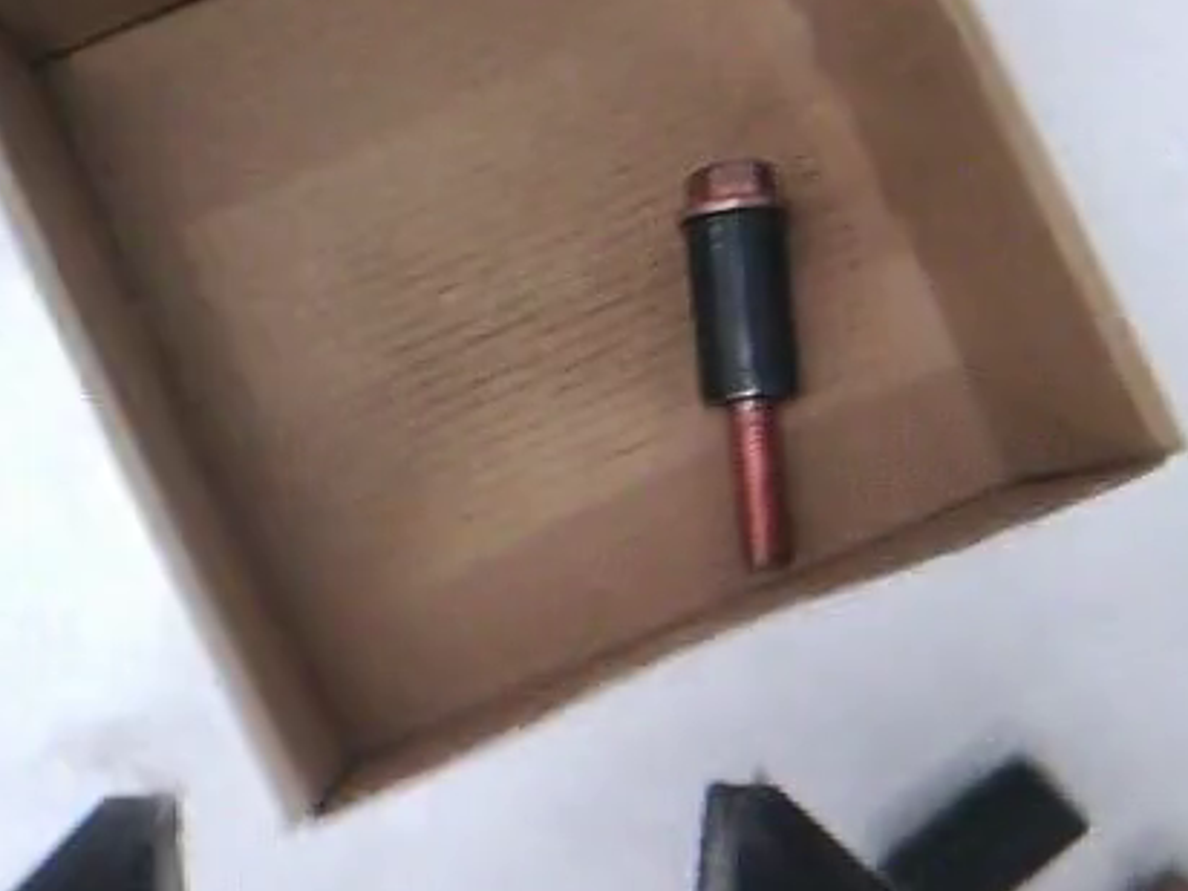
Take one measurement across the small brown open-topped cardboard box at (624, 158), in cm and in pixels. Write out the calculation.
Actual size ≈ 15.3 cm
Endpoints: (97, 398), (966, 3)
Apparent size = √((966 − 97)² + (398 − 3)²) = 955 px
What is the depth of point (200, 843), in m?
0.268
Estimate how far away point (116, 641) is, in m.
0.269
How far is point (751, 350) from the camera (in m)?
0.260
